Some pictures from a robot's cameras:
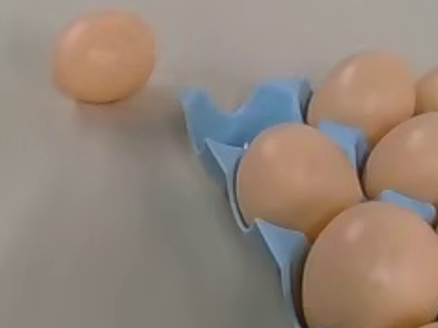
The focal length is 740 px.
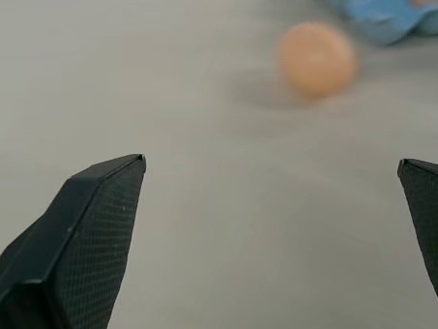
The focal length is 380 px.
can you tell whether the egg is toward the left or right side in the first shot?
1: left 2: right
1
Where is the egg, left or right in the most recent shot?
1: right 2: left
1
